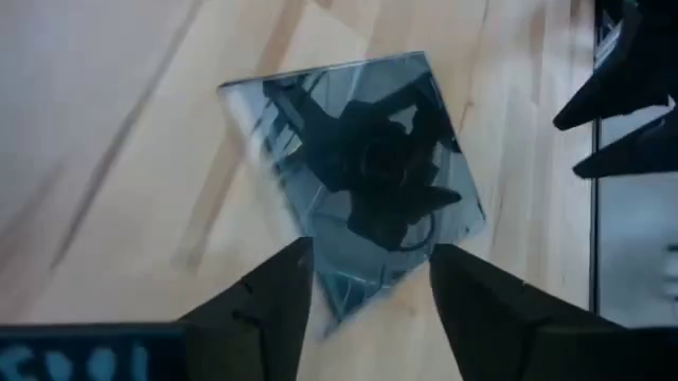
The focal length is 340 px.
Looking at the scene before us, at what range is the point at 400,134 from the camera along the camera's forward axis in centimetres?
21.1

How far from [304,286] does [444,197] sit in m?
0.155

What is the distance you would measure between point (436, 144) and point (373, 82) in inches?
2.33

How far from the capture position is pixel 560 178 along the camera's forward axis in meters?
0.317

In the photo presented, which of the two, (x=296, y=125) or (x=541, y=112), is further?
(x=541, y=112)

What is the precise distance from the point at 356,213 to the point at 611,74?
168 mm

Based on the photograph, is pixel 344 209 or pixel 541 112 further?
pixel 541 112

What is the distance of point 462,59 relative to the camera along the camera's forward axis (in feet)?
0.930

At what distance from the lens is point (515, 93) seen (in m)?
0.310

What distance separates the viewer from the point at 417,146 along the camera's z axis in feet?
0.711

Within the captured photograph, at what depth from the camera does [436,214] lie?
216 millimetres

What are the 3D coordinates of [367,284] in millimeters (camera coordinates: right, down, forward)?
(13, 48, 181)

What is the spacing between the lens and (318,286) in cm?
16.7

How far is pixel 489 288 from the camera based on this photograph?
7.2cm

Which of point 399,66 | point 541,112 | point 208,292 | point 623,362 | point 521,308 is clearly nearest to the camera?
point 623,362

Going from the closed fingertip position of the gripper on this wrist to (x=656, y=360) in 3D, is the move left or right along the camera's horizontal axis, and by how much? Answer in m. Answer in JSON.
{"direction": "right", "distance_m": 0.025}

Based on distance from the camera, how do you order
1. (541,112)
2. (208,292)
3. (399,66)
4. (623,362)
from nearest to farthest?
1. (623,362)
2. (208,292)
3. (399,66)
4. (541,112)

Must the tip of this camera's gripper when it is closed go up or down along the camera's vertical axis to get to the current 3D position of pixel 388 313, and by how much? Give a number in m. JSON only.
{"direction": "down", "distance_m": 0.047}

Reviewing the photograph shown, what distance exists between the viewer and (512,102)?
1.003ft

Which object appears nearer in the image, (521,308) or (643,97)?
(521,308)

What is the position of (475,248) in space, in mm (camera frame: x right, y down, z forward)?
(92, 38, 237)

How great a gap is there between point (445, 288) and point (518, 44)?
12.89 inches

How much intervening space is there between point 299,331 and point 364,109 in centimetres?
14.5

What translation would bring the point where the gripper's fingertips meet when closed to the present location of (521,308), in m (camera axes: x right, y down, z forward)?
(0.023, 0.002, -0.046)

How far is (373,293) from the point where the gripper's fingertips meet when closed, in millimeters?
81

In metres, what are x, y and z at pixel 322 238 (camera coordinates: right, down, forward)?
(-0.010, 0.023, 0.171)

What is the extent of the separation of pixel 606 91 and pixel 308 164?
0.609 feet
